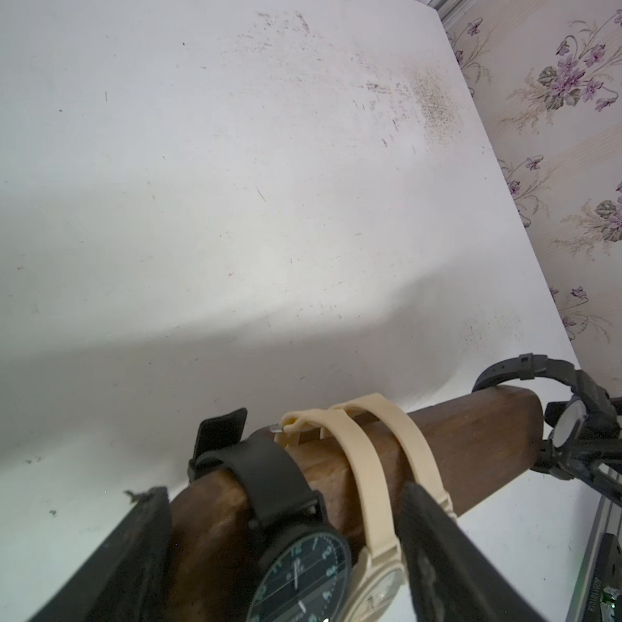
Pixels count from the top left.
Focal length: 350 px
**In image coordinates, is the dark brown wooden bar stand at 483,430 located right or left of the watch at 379,568?**
Right

**The watch at 379,568 doesn't move. Which direction in the frame, up or down, does the dark brown wooden bar stand at 483,430 have to travel to reach it?**
Down

**To get to the dark brown wooden bar stand at 483,430, which way along the depth axis does the watch at 379,568 move, closer to the camera or farther from it?**
Farther

